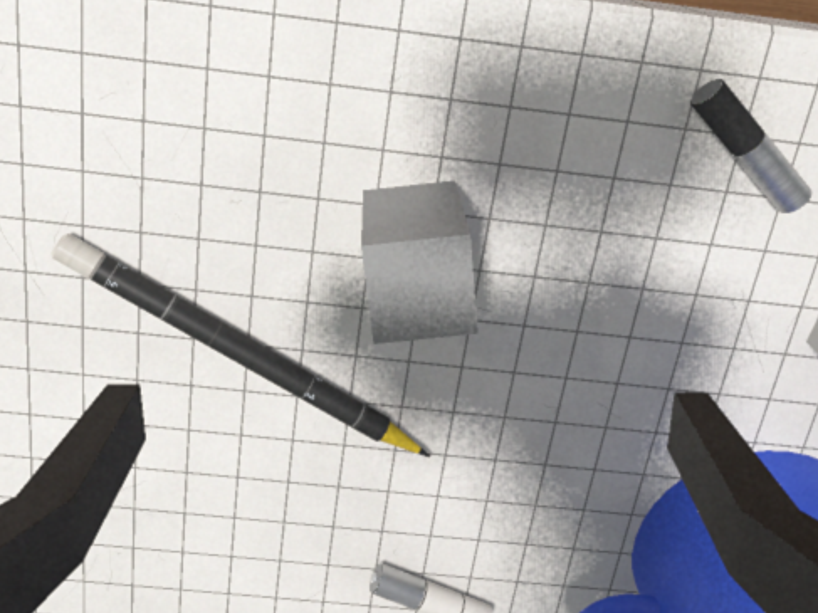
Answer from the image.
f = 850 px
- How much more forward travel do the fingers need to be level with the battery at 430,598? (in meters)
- ~0.130 m
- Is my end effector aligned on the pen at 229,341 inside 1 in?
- no
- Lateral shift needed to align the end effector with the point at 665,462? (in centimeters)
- right 8.7 cm
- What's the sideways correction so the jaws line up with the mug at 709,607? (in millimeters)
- right 88 mm
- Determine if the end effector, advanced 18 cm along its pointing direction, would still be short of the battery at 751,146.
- no
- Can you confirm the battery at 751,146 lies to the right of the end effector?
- yes
